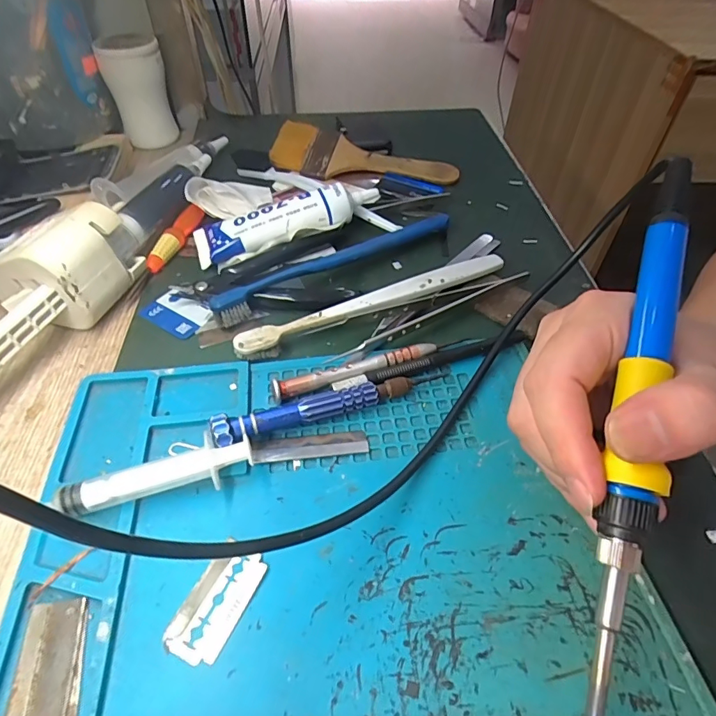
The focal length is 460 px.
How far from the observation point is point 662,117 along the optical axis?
666 mm

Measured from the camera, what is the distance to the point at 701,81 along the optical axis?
1.870ft

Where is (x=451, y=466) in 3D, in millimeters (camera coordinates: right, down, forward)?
(44, 52, 219)

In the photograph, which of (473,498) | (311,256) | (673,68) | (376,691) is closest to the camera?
(376,691)

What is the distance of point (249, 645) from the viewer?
0.170 meters

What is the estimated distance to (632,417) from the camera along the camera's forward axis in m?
0.146

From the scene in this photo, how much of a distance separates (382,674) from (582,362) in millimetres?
132

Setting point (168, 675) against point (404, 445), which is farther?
point (404, 445)

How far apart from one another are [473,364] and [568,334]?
0.087 m

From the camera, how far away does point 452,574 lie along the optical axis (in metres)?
0.188

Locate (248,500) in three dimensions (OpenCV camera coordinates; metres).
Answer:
(-0.049, 0.064, 0.207)

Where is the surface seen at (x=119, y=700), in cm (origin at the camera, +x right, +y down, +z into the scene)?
(-8.1, 11.7, 15.7)

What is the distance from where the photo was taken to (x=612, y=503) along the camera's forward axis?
0.154m

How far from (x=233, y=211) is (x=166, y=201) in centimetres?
4.7

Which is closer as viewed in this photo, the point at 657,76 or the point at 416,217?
the point at 416,217

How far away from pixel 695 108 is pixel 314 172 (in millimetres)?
545

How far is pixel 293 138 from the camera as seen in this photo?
412mm

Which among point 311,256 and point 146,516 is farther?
point 311,256

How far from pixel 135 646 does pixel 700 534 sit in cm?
23.4

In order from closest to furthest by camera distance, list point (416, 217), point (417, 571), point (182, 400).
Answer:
1. point (417, 571)
2. point (182, 400)
3. point (416, 217)

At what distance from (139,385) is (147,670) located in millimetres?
135

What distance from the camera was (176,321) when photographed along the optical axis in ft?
0.935

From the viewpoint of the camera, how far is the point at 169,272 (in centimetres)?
31.8
